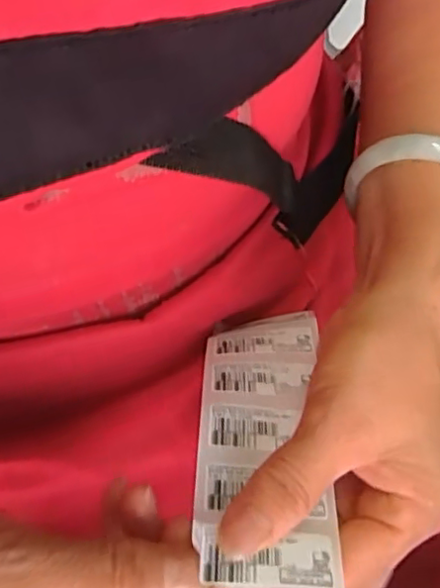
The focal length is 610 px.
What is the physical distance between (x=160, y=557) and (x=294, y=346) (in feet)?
0.365

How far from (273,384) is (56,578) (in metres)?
0.111

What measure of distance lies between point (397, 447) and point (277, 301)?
12.9 centimetres

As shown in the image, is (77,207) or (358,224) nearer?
(77,207)

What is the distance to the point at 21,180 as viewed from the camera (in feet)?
0.629

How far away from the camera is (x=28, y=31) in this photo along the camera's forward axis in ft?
0.563

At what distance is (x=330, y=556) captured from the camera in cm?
20.0

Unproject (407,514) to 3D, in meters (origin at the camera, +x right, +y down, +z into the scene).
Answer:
(0.065, 0.076, 0.204)

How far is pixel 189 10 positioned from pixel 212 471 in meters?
0.153

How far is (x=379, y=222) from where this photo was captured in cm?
26.7

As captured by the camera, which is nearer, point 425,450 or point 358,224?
point 425,450

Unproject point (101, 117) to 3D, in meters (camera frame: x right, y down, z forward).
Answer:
(-0.037, -0.055, 0.195)

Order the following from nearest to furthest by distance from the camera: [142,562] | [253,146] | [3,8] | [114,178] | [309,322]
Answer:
[3,8] → [142,562] → [114,178] → [253,146] → [309,322]

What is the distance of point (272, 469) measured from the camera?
204 millimetres

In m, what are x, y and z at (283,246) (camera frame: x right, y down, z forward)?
(0.032, -0.023, 0.308)

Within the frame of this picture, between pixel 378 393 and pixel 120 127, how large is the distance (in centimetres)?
12.3

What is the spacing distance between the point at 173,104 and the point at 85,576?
15.2cm

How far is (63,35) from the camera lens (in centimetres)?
17.6

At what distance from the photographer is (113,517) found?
0.743 feet

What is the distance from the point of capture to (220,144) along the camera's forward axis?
0.776 feet

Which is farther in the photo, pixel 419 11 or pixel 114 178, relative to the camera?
pixel 419 11

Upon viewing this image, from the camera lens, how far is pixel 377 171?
27.5 cm

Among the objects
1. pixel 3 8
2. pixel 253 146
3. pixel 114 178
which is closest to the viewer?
pixel 3 8
